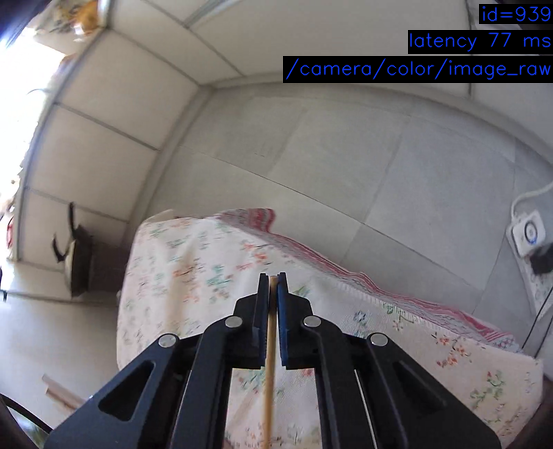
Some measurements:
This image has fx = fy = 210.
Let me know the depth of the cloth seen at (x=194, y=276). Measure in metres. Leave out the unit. 0.24
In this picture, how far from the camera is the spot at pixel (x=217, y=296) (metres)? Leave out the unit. 0.21
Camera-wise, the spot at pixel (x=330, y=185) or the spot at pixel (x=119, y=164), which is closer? spot at pixel (x=330, y=185)
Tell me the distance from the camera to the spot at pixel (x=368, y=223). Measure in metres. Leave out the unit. 0.40
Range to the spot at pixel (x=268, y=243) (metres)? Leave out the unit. 0.20
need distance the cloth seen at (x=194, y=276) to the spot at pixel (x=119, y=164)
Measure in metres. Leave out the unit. 0.92
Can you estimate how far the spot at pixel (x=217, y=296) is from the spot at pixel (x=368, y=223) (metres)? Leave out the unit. 0.32
